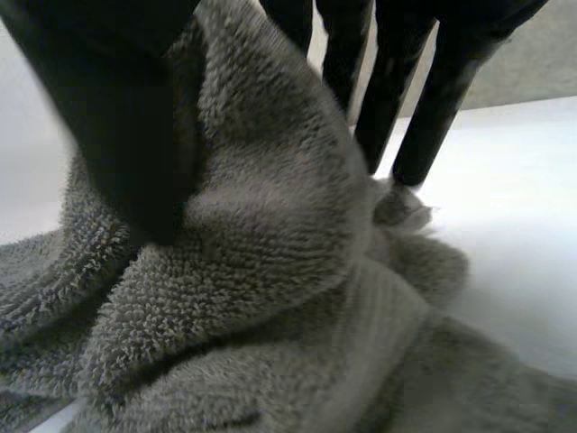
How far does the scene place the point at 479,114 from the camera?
23.25 inches

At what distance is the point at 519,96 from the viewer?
0.581 m

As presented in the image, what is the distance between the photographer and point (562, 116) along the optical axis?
0.449m

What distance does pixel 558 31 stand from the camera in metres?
0.511

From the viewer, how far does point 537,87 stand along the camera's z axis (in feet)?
1.828

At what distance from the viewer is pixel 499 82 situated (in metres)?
0.595

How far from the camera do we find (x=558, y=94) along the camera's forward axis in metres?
0.542

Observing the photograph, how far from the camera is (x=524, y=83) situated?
568mm
